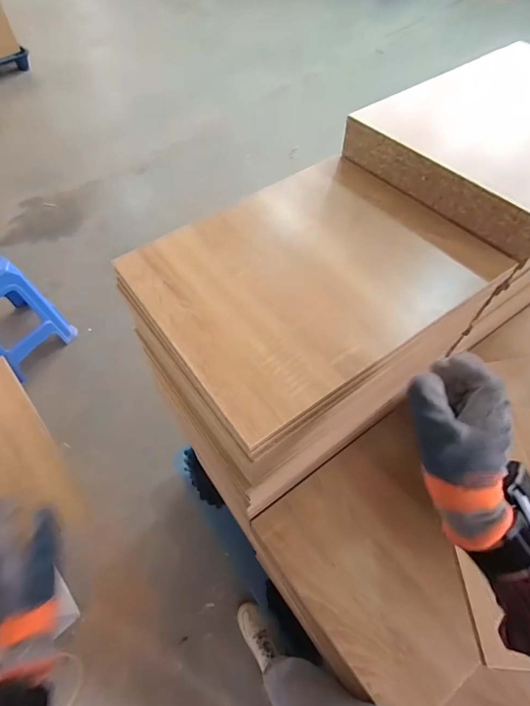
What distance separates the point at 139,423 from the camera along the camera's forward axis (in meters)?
1.69

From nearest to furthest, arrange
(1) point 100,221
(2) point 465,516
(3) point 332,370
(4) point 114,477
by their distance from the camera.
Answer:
(2) point 465,516
(3) point 332,370
(4) point 114,477
(1) point 100,221

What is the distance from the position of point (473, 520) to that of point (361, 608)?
0.35m

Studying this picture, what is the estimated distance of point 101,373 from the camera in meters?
1.65

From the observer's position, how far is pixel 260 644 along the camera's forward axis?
3.462 ft

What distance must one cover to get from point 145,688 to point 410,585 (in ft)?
2.88

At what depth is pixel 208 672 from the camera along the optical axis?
1057 millimetres

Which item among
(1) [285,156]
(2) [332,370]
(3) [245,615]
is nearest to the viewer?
(2) [332,370]

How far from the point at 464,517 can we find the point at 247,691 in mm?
1079

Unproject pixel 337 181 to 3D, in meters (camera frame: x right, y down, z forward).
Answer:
(0.109, -0.275, 0.619)

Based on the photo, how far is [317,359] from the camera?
436 mm

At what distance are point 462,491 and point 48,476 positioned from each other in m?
0.52

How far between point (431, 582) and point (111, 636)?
3.017 feet

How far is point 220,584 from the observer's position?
3.852 ft

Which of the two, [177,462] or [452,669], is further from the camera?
[177,462]

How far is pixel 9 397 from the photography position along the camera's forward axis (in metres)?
0.56

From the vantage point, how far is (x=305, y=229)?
0.57m

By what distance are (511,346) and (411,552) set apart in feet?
1.47

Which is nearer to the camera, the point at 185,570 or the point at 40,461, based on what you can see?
the point at 40,461

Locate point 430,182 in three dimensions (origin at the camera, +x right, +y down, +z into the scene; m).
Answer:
(0.226, -0.242, 0.567)

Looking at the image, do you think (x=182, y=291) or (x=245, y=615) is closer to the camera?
(x=182, y=291)

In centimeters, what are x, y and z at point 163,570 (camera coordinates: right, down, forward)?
(-33.6, 69.9, 119.3)

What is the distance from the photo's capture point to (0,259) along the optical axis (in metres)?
1.29
